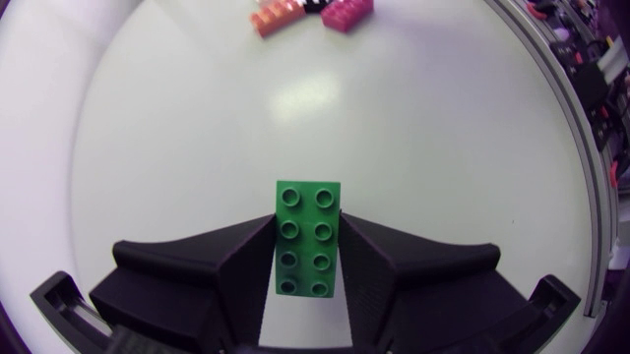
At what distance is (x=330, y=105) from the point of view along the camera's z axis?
19.6cm

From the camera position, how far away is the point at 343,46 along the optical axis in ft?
0.695

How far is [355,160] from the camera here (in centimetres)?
17.8

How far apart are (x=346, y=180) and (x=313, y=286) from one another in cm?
9.3

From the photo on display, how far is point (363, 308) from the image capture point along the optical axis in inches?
2.39

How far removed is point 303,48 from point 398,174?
6.34 inches

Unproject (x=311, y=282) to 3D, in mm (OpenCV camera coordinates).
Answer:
(4, 64, 104)

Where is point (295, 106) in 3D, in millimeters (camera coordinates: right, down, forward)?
(-8, -49, 203)

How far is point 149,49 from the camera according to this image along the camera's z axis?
0.308 m

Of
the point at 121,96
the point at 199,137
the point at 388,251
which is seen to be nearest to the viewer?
the point at 388,251

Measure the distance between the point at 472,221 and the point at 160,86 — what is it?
0.399m

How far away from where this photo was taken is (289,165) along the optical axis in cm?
18.9

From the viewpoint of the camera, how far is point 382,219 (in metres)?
0.162

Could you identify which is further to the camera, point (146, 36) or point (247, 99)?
point (146, 36)

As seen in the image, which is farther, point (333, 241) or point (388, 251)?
point (333, 241)

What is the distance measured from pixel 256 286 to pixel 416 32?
0.891 ft

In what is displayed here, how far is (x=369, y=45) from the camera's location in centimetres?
20.6

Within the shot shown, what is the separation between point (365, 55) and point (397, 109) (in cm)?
6.8

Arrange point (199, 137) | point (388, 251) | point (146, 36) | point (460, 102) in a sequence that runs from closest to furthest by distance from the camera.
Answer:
point (388, 251) → point (460, 102) → point (199, 137) → point (146, 36)

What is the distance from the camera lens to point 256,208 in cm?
18.4

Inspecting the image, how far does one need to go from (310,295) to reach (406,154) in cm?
13.0

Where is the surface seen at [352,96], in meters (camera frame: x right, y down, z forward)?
(0.044, -0.057, 0.194)
